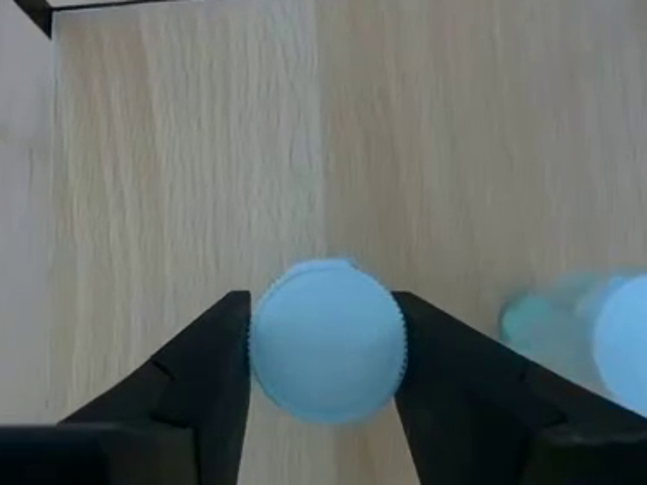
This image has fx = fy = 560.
is the camera less than 30 cm away from point (159, 136)
Answer yes or no. Yes.
Can you tell me whether point (7, 73) or point (164, 210) is closer to the camera? point (164, 210)
Between point (141, 159) and point (215, 160), what's the distance? Give it in centimeters. 2.3
For point (630, 341) and point (639, 258), whose distance to the camera is larger? point (639, 258)
the depth at point (141, 159)? Give it in centimeters. 16.8
depth of point (215, 160)
Give it in centimeters. 16.8
